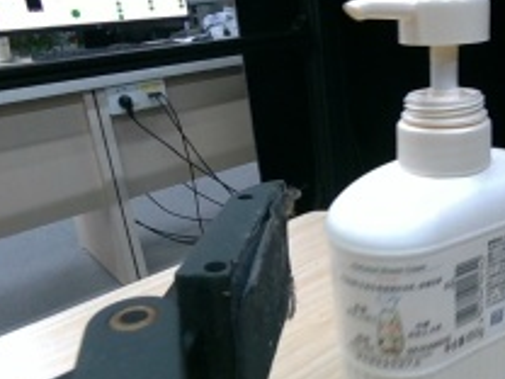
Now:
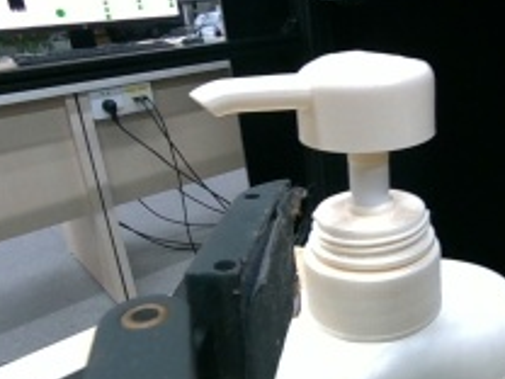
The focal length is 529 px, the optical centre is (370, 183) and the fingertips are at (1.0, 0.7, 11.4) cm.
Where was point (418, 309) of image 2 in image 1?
[478, 156]
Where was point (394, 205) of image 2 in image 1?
[459, 90]
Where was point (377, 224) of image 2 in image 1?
[448, 98]
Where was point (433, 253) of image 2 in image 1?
[487, 124]
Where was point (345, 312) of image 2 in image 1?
[427, 155]
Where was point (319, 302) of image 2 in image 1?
[405, 153]
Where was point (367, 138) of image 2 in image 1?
[448, 36]
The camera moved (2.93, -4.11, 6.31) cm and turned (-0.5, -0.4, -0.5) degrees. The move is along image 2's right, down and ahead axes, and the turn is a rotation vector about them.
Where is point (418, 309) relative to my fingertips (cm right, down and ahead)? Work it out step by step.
In image 1: (478, 156)
Lens distortion: small
Without the rotation = (478, 156) rotated by (0.5, 0.4, 0.5) degrees = (482, 152)
Parallax in y = 152 − 309 = -157 px
Pixels from centre = 152 − 183 = -31 px
Depth = (focal length × move down − pixels from centre × move ahead) / parallax = (529 × (-4.11) − (-31) × 6.31) / (-157) = (-2174.19 − (-195.61)) / (-157) = -1978.58 / (-157) = 12.6 cm
Right of the camera = (x − centre x) × depth / focal length = (418 − 370) × 12.6 / 529 = 1.1 cm
Down from the camera = (y − centre y) × depth / focal length = (309 − 183) × 12.6 / 529 = 3.0 cm
Offset = (right, down, depth) − fingertips = (1.1, 3.0, 12.6) − (1.0, 0.7, 11.4) = (0.1, 2.3, 1.2) cm
Is that point where the fingertips would close? no
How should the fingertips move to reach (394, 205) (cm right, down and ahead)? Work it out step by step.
In image 1: (459, 90)
Lens distortion: small
Without the rotation = (459, 90) rotated by (0.5, 0.4, 0.5) degrees = (464, 86)
Parallax in y = 86 − 205 = -119 px
Pixels from centre = 86 − 183 = -97 px
Depth = (focal length × move down − pixels from centre × move ahead) / parallax = (529 × (-4.11) − (-97) × 6.31) / (-119) = (-2174.19 − (-612.07)) / (-119) = -1562.12 / (-119) = 13.1 cm
Right of the camera = (x − centre x) × depth / focal length = (394 − 370) × 13.1 / 529 = 0.6 cm
Down from the camera = (y − centre y) × depth / focal length = (205 − 183) × 13.1 / 529 = 0.5 cm
Offset = (right, down, depth) − fingertips = (0.6, 0.5, 13.1) − (1.0, 0.7, 11.4) = (-0.4, -0.2, 1.7) cm
Is that point where the fingertips would close? no
